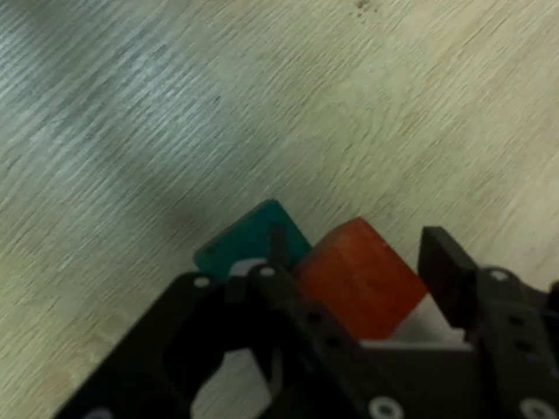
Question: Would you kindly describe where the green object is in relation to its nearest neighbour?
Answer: The green block is right next to the red-orange block.

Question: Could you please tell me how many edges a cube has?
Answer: Twelve edges

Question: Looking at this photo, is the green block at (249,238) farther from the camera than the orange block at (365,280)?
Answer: yes

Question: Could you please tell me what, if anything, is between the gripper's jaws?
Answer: A red-orange block

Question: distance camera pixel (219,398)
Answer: 26.0 centimeters

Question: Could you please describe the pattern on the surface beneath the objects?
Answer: The pale surface has a streaky, wood-grain pattern.

